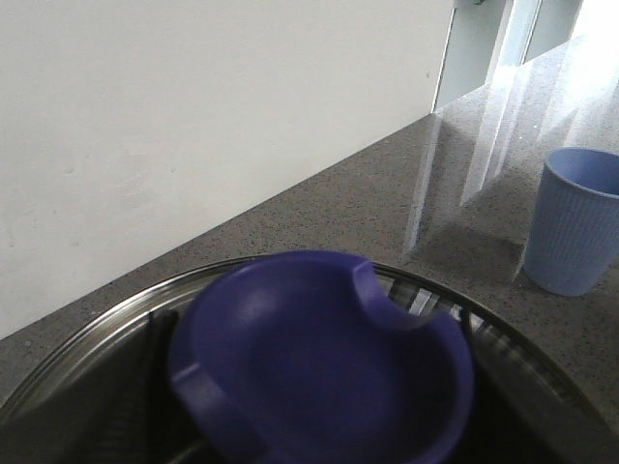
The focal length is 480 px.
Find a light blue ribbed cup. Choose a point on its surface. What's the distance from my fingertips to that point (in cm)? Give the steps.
Where the fingertips would meet: pixel (308, 348), depth: about 11.6 cm
Light blue ribbed cup: pixel (573, 246), depth: about 36.2 cm
Forward = object depth - fingertip depth = 36.2 - 11.6 = 24.6 cm
Right of the fingertips: about 19.8 cm
Down from the fingertips: about -0.8 cm
Distance = sqrt(forward^2 + right^2 + down^2) = sqrt(24.6^2 + 19.8^2 + (-0.8)^2) = 31.6 cm
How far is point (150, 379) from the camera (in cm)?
11.4
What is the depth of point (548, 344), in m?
0.35
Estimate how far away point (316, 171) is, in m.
0.55
